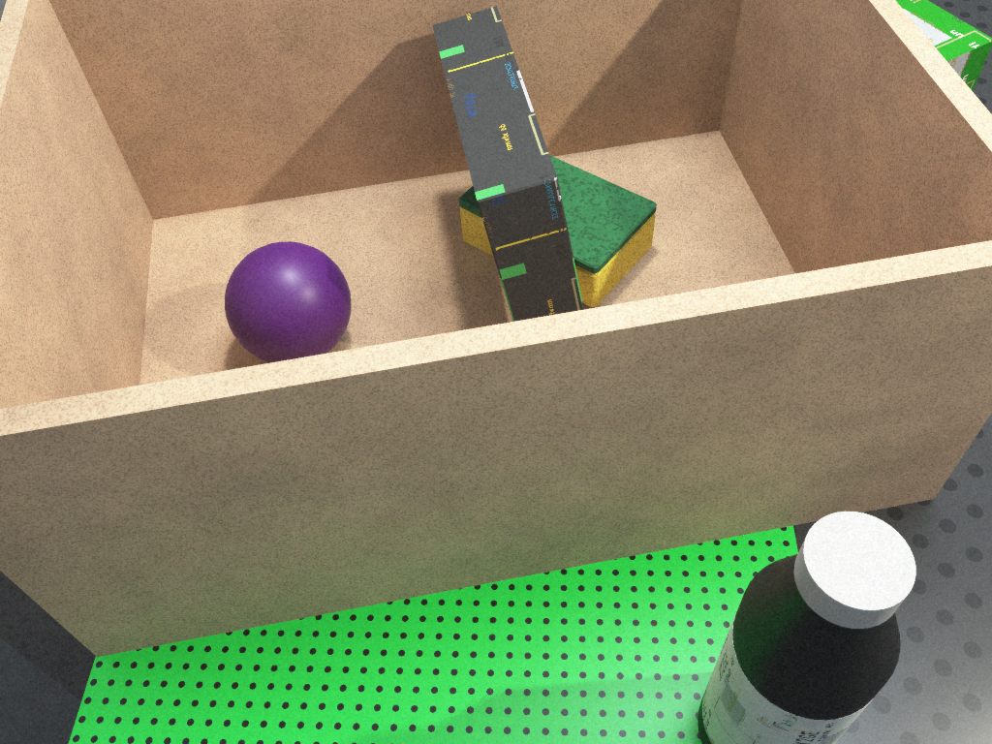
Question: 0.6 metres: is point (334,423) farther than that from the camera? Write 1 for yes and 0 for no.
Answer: 0

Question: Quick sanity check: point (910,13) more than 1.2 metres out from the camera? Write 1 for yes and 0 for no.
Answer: 0

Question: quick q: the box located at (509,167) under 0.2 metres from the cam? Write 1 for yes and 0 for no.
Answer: 0

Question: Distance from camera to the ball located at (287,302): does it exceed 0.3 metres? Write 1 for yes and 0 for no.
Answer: 1

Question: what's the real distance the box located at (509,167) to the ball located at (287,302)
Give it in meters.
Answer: 0.134 metres

